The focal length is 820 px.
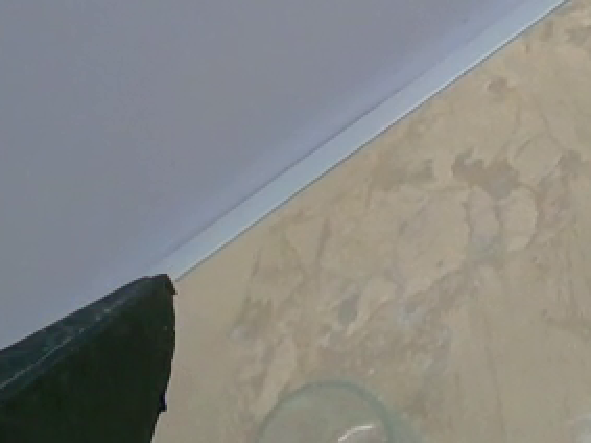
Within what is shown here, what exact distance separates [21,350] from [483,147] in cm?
44.7

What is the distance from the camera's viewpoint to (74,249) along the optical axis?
1.889 feet

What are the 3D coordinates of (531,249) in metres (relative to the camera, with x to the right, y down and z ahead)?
(0.144, 0.018, 0.484)

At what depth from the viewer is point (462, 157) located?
0.532m

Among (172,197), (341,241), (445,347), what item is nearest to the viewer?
(445,347)

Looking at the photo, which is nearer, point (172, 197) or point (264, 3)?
point (264, 3)

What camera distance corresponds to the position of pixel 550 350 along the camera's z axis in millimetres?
455

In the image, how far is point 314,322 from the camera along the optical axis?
20.62 inches

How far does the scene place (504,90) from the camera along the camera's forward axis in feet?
1.777

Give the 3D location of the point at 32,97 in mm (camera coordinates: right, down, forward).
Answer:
(-143, -70, 480)

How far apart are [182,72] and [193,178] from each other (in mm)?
90

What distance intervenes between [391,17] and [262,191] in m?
0.152

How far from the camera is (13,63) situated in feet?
1.510

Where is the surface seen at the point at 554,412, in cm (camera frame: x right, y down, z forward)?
(14.2, 10.6, 43.9)

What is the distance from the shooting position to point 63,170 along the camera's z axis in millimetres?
525

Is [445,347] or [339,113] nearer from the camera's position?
[445,347]

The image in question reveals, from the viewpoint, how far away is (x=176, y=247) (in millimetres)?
599

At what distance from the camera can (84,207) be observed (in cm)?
55.4

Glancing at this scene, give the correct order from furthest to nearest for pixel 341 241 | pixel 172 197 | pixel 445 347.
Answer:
1. pixel 172 197
2. pixel 341 241
3. pixel 445 347

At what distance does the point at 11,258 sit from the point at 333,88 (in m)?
0.232

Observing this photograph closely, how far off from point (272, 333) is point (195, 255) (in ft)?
0.298
